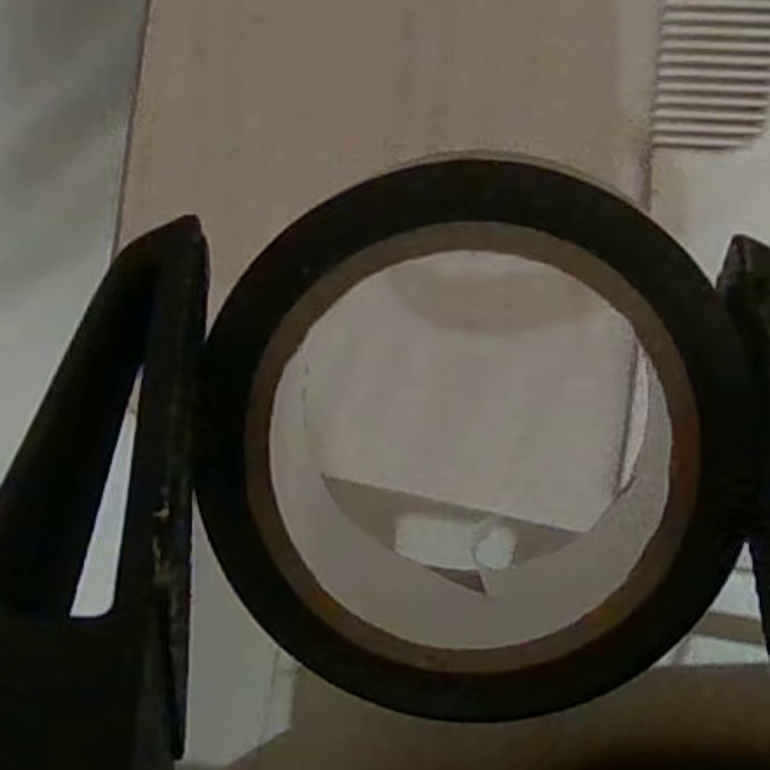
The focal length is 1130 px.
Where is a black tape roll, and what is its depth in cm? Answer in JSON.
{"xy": [461, 203], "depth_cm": 11.2}
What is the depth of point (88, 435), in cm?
9.9
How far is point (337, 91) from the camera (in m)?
0.187
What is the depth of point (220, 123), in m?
0.190
